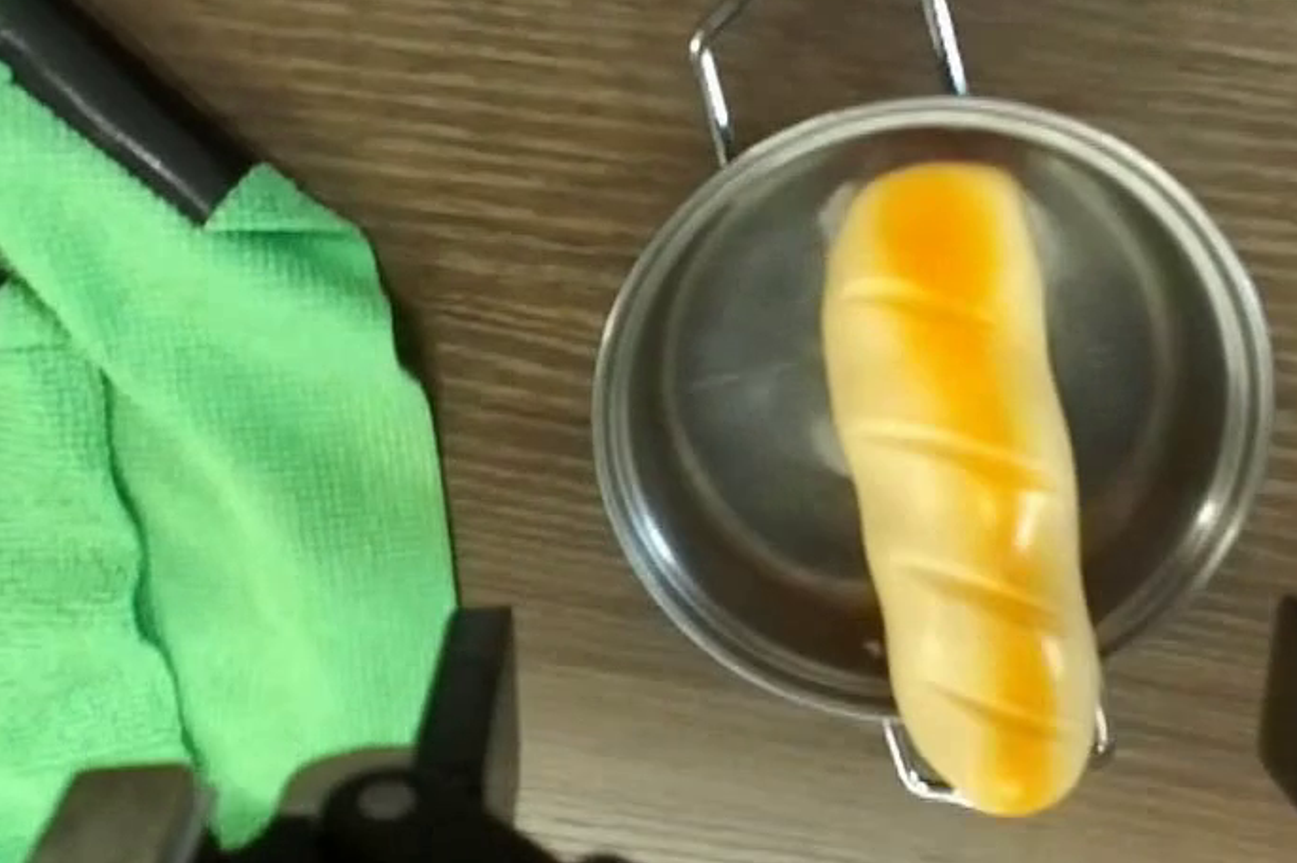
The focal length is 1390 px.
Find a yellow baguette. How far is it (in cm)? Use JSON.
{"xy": [957, 443], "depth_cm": 20.0}
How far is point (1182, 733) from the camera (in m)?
0.258
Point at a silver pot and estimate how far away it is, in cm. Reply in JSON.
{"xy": [731, 405], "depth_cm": 24.3}
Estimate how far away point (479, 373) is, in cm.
25.1
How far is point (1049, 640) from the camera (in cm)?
20.6
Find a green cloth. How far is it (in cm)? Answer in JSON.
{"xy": [283, 443], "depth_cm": 25.0}
